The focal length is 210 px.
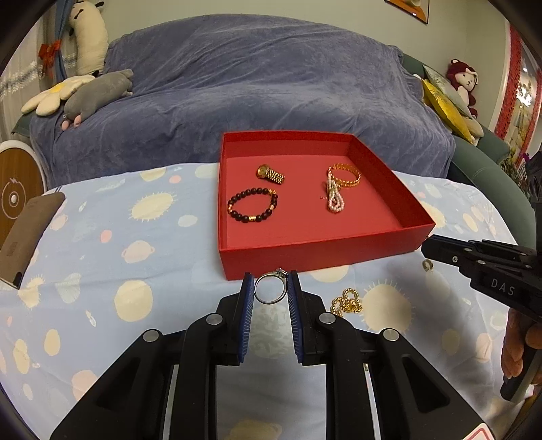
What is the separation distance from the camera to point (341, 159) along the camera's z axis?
1.216 ft

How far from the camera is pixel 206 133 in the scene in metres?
0.658

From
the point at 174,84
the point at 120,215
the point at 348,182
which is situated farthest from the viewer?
the point at 174,84

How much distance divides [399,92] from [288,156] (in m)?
1.164

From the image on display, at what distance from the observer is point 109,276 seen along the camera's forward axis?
174 millimetres

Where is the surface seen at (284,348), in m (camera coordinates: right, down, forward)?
(0.010, 0.100, 0.153)

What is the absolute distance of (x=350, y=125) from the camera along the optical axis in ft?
2.326

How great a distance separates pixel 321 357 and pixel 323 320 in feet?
0.051

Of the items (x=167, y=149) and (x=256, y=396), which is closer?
(x=256, y=396)

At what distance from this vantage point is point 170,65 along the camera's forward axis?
0.795 m

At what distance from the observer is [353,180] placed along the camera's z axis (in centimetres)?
32.4

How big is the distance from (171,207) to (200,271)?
110mm

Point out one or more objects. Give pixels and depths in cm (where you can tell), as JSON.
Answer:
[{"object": "dark bead bracelet", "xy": [252, 204]}, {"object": "gold bangle", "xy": [345, 176]}, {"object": "red box", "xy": [325, 250], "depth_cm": 18.2}, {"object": "pearl strand", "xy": [334, 200]}, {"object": "tablecloth", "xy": [102, 257], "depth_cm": 18.7}, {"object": "silver ring", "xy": [270, 289]}]

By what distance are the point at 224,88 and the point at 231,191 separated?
0.730 meters

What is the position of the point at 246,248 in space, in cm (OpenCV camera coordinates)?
(-2.0, 1.6, 16.0)

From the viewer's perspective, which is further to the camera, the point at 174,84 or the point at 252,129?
the point at 174,84

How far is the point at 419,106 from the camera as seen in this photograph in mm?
878

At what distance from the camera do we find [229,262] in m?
0.170
